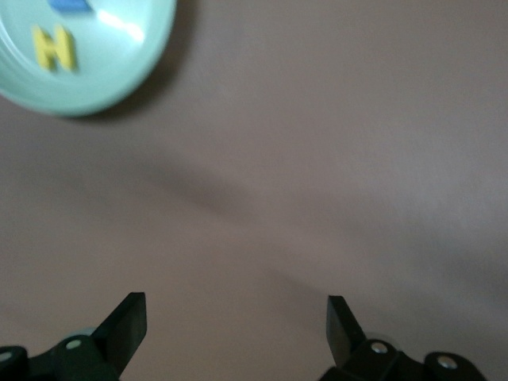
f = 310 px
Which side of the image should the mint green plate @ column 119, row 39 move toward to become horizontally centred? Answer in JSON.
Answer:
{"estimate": "right"}
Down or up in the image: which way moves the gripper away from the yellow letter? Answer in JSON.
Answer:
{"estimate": "down"}
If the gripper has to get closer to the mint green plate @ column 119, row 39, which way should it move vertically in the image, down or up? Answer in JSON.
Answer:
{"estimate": "up"}
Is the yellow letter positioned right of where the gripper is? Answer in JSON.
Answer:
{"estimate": false}
